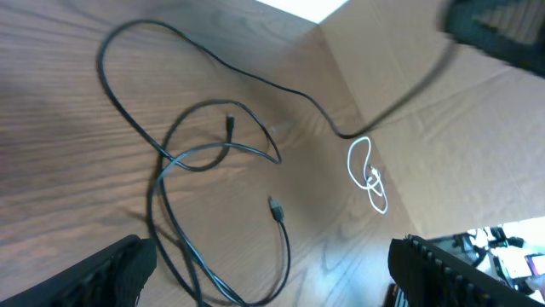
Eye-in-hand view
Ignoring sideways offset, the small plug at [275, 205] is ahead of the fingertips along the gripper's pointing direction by 27.1 centimeters.
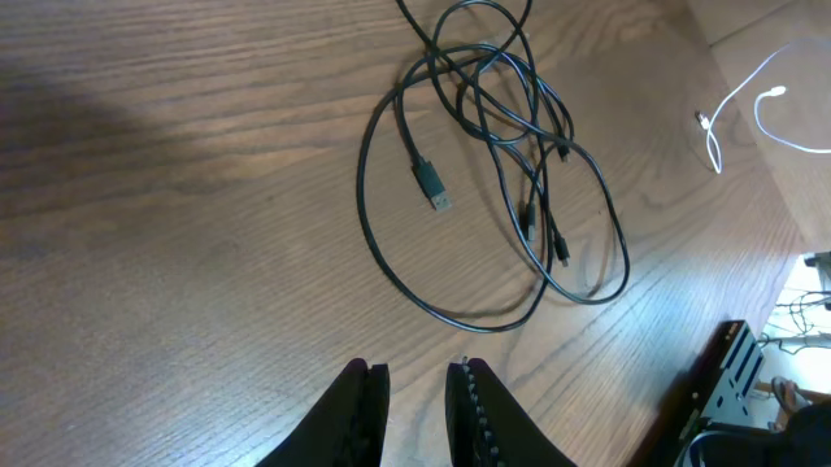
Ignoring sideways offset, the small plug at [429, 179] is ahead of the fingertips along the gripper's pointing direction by 25.3 centimeters.
